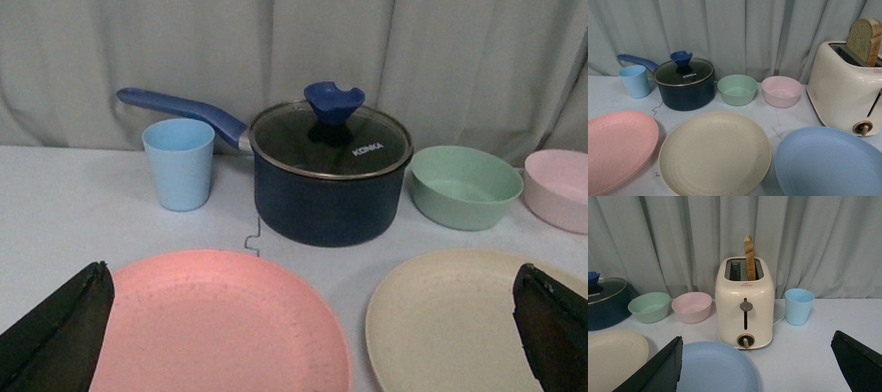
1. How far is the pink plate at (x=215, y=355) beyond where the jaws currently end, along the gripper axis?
18.1 centimeters
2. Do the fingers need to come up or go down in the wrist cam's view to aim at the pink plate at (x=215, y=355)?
down
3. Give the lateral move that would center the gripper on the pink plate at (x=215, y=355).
left by 4.2 centimeters
